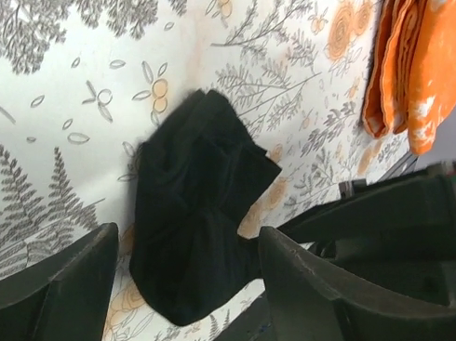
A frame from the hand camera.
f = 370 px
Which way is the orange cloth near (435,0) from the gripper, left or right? right
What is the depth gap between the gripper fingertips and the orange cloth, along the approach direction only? 9.6 inches
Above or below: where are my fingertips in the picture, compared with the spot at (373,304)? above
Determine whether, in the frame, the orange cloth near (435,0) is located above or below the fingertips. above
